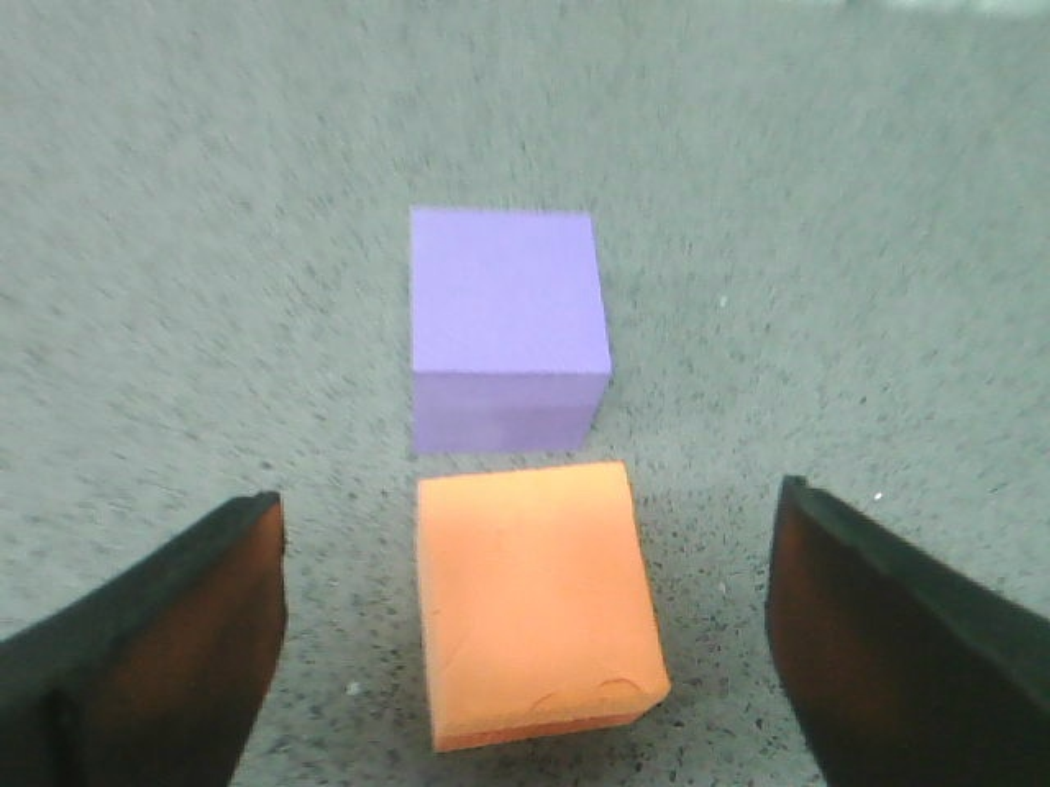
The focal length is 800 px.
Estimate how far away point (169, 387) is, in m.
0.29
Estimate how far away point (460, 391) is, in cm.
24.6
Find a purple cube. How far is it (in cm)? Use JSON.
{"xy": [512, 364], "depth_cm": 23.9}
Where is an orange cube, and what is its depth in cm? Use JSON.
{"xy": [542, 638], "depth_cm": 20.2}
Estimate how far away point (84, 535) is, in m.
0.26
